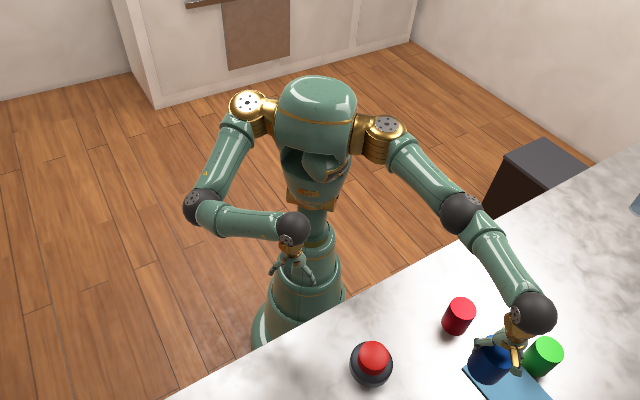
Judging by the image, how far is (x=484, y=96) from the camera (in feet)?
11.754

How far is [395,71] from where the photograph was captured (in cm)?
377.8

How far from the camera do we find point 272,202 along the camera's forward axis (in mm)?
2624

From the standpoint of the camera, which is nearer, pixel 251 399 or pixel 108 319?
pixel 251 399

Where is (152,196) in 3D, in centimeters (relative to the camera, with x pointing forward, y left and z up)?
(260.1, 102.1, 2.1)

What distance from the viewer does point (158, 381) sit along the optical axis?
186.5cm

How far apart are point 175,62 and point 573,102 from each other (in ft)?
9.352

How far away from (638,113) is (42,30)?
13.282 feet

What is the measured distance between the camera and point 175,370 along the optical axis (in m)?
1.901

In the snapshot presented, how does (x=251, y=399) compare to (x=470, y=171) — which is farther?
(x=470, y=171)

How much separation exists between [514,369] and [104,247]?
220.9cm

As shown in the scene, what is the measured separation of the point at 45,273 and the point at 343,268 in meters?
1.546

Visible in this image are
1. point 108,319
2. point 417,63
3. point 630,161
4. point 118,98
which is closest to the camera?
point 630,161

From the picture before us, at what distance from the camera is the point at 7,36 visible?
2.924 metres

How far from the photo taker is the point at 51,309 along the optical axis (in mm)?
2065

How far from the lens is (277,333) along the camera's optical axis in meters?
1.653

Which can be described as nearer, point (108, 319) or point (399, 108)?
point (108, 319)

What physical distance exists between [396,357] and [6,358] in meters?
1.822

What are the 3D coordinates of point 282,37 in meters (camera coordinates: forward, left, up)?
(3.349, 0.294, 1.275)

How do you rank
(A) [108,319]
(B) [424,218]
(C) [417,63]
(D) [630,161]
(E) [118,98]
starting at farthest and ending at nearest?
(C) [417,63], (E) [118,98], (B) [424,218], (A) [108,319], (D) [630,161]

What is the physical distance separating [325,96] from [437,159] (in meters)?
2.181

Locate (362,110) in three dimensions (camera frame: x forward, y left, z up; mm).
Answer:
(3343, -333, 701)

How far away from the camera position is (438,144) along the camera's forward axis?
3107 mm
